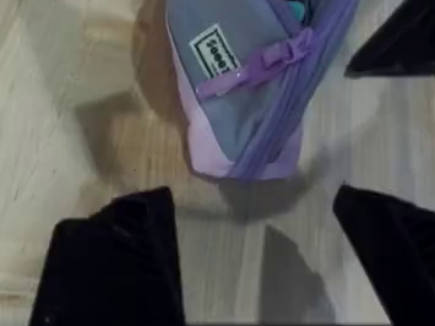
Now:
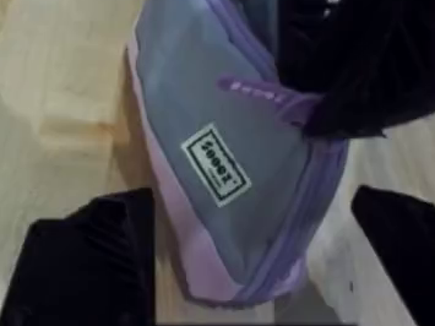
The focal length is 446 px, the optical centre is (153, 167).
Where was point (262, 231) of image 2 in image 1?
[252, 116]
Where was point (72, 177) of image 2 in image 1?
[107, 65]
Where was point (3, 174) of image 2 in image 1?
[50, 57]
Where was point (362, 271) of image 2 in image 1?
[352, 173]
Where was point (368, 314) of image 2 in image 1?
hidden
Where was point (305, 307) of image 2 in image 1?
[292, 193]
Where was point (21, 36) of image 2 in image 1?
out of view
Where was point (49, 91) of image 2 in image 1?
out of view
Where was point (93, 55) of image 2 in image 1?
out of view
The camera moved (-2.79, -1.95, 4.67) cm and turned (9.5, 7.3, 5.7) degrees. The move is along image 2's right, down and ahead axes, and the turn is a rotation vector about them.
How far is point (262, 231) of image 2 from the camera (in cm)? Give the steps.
In image 1: (252, 116)
Lens distortion: small
With the camera's turn undone = (252, 116) rotated by (-9.5, -7.3, -5.7) degrees = (191, 184)
Parallax in x = 191 - 262 = -71 px
Pixels from centre = 191 - 153 = 38 px
Depth = (focal length * move right - pixels from centre * move ahead) / parallax = (446 * (-2.79) - 38 * 4.67) / (-71) = (-1244.34 - 177.46) / (-71) = -1421.8 / (-71) = 20.0 cm
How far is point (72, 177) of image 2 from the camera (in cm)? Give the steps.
In image 1: (107, 65)
Lens distortion: small
With the camera's turn undone = (107, 65) rotated by (-9.5, -7.3, -5.7) degrees = (44, 147)
Parallax in y = 147 - 177 = -30 px
Pixels from centre = 147 - 167 = -20 px
Depth = (focal length * move down - pixels from centre * move ahead) / parallax = (446 * (-1.95) - (-20) * 4.67) / (-30) = (-869.7 - (-93.4)) / (-30) = -776.3 / (-30) = 25.9 cm
